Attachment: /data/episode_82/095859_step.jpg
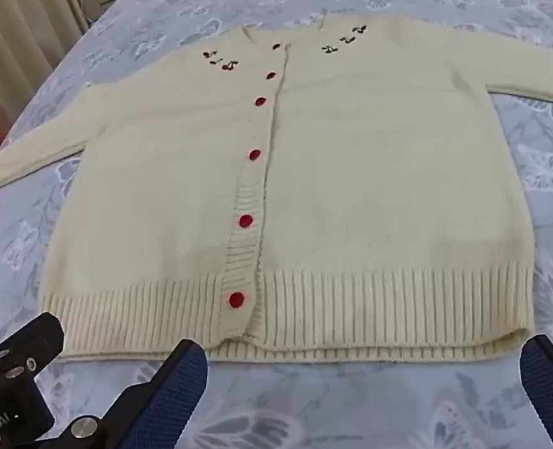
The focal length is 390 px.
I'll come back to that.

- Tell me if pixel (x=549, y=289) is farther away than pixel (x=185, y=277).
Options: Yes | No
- No
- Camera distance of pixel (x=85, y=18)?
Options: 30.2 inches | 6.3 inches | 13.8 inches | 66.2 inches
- 66.2 inches
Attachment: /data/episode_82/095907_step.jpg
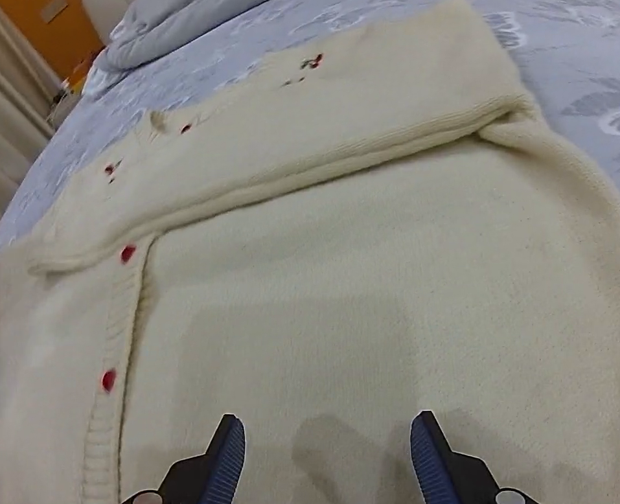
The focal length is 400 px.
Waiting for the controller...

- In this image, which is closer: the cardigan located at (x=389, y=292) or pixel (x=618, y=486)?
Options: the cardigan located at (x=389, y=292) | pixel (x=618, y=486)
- pixel (x=618, y=486)
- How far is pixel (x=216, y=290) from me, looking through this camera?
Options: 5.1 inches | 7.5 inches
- 7.5 inches
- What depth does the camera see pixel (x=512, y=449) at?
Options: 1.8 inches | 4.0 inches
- 4.0 inches
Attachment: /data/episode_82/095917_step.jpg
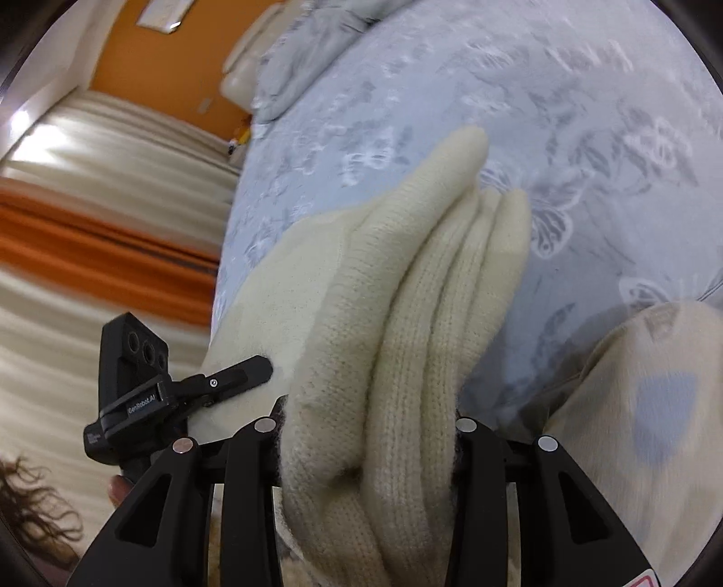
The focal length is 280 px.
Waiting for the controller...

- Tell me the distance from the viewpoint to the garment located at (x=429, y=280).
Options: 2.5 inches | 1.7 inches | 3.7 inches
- 3.7 inches
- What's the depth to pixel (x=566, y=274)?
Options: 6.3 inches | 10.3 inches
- 6.3 inches
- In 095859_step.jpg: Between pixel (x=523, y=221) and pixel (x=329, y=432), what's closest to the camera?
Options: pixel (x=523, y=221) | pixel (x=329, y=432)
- pixel (x=329, y=432)
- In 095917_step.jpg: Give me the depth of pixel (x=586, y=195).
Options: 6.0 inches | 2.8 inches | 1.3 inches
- 6.0 inches
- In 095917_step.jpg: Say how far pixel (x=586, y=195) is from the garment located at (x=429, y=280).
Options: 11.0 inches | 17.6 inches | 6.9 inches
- 6.9 inches
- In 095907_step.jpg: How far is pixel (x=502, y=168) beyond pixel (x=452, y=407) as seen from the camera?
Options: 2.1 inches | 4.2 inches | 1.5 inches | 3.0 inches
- 2.1 inches
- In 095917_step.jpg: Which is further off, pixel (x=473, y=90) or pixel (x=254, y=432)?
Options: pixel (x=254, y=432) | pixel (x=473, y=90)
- pixel (x=473, y=90)
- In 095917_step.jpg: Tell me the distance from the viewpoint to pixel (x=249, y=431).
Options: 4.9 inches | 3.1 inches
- 3.1 inches
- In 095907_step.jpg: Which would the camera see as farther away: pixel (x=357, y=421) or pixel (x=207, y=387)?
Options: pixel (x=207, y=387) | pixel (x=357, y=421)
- pixel (x=207, y=387)
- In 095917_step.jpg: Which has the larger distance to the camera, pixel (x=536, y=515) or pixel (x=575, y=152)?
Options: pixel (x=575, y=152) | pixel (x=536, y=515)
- pixel (x=575, y=152)
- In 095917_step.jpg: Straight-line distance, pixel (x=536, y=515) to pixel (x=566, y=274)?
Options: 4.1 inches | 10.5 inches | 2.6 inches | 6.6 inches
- 6.6 inches
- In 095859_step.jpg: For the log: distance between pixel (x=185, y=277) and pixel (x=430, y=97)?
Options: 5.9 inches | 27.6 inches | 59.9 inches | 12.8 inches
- 12.8 inches
